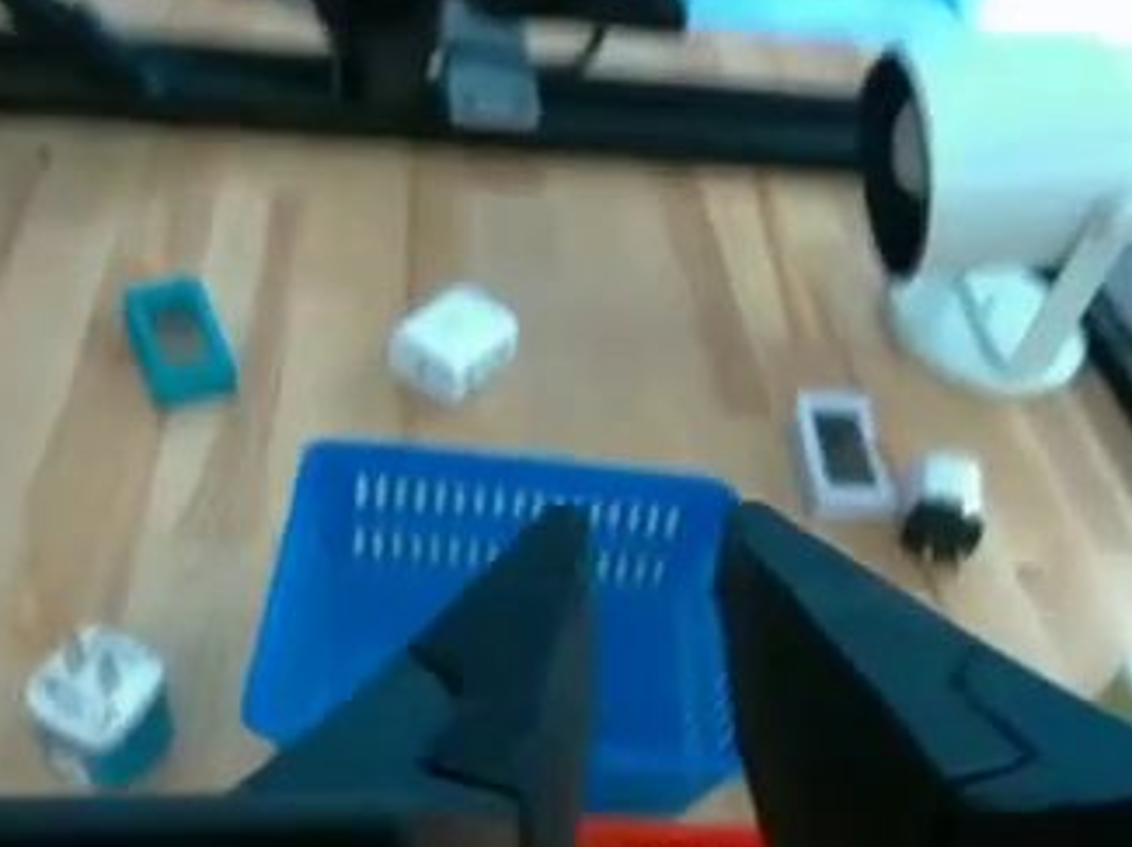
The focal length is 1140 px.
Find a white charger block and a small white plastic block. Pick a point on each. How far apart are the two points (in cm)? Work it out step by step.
White charger block: pixel (99, 705), depth ≈ 33.5 cm
Small white plastic block: pixel (454, 343), depth ≈ 49.0 cm
Difference across the image ≈ 14.2 cm
Depth difference = 49.0 - 33.5 = 15.5 cm
Straight-line distance = √(difference across the image² + depth difference²) = √(14.2² + 15.5²) = 21.0 cm
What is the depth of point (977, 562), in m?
0.475
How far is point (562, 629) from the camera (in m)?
0.078
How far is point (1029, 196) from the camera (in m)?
0.482
